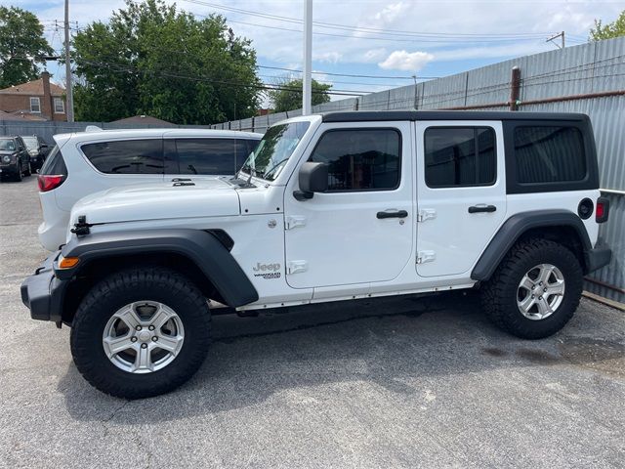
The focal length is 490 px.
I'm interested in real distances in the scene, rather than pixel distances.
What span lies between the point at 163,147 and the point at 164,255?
3.33 m

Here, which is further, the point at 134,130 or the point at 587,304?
the point at 134,130

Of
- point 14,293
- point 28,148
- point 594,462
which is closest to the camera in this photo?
point 594,462

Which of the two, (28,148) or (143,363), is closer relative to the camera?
(143,363)

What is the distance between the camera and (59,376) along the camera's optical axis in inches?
148

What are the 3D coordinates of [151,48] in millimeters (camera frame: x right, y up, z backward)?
(-12864, 14897, -39094)

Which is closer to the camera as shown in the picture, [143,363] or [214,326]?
[143,363]

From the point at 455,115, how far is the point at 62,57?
121 feet

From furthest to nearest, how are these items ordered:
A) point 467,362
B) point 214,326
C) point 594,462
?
1. point 214,326
2. point 467,362
3. point 594,462

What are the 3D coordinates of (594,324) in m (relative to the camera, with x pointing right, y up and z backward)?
(2.83, -0.91, -4.91)

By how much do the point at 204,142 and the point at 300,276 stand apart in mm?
3572

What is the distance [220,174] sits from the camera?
22.0ft

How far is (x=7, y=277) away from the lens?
20.9 feet

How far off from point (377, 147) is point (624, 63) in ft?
10.6

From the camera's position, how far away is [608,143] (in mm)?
5371

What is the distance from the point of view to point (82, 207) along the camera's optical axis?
3572 mm

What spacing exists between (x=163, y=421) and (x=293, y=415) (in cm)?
85

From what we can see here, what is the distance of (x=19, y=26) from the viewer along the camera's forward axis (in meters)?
58.5

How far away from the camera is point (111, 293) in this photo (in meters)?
3.31

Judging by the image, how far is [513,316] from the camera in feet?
14.4

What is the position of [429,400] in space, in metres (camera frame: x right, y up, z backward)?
(0.83, -1.18, -3.47)

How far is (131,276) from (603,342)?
13.6 feet

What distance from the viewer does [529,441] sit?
9.87 ft
